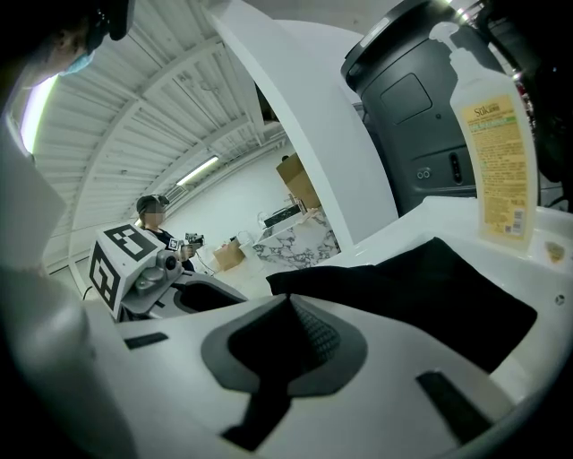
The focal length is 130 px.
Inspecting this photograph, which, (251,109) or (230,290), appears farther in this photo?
(251,109)

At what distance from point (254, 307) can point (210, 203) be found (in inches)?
173.76

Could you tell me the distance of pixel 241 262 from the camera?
3.162 m

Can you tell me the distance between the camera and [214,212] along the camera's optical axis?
3767 millimetres

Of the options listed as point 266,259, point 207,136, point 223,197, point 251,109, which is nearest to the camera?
point 266,259

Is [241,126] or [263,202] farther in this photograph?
[263,202]

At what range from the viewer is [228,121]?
223.1cm

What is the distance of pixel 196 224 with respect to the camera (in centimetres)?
383.1

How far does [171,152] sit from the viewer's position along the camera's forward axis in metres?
2.065

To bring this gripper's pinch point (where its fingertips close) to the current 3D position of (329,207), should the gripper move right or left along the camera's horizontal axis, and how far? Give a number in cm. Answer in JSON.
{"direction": "right", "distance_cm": 18.0}

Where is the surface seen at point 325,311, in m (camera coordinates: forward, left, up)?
(0.081, -0.024, -0.054)

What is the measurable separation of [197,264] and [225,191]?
8.610 feet

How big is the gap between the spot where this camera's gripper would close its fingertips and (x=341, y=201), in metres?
0.426

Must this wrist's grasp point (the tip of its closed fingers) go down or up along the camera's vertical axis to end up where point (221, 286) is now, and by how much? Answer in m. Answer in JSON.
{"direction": "down", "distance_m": 0.027}

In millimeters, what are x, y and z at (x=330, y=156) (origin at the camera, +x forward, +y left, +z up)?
(421, -143, 253)

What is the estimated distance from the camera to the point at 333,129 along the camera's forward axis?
0.401 m

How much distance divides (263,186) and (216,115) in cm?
209.9

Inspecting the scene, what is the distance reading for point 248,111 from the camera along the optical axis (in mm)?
1939

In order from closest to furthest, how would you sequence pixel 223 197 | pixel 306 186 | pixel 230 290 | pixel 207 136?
1. pixel 230 290
2. pixel 306 186
3. pixel 207 136
4. pixel 223 197

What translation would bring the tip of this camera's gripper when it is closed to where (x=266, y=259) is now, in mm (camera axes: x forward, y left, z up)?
(715, 135, -129)

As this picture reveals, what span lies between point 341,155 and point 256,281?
7.265 feet

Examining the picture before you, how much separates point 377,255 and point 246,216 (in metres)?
3.849

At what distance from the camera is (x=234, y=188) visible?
12.005ft

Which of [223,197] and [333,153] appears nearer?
[333,153]

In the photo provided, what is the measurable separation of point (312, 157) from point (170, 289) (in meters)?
0.529

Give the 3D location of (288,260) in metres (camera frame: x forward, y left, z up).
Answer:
(0.827, 0.003, -0.188)

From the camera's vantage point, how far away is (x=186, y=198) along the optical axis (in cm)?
361.0
